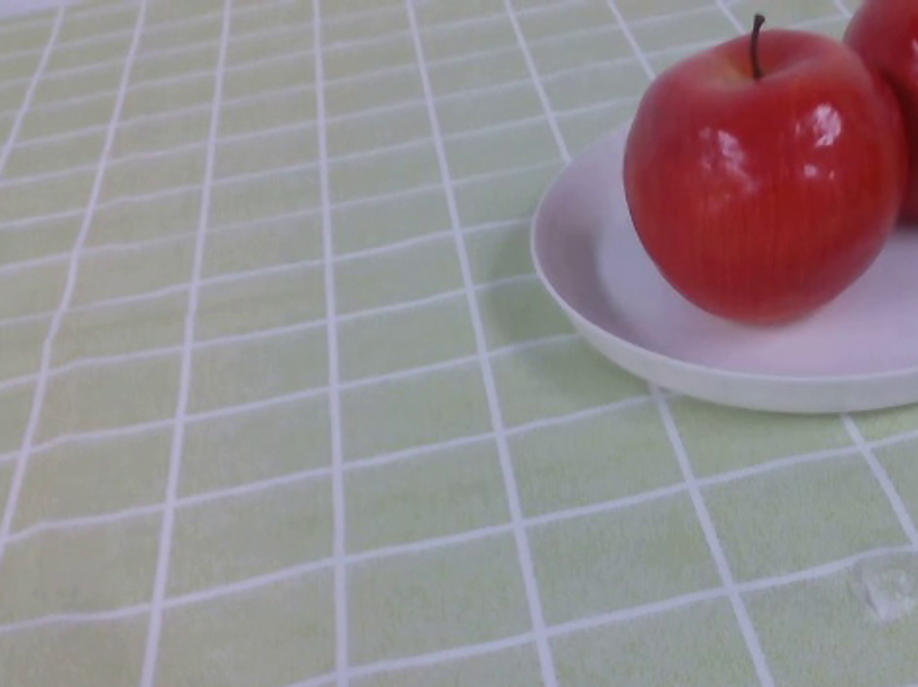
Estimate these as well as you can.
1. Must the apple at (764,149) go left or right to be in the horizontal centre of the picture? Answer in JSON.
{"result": "left"}
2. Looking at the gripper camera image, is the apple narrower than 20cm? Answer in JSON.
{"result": true}
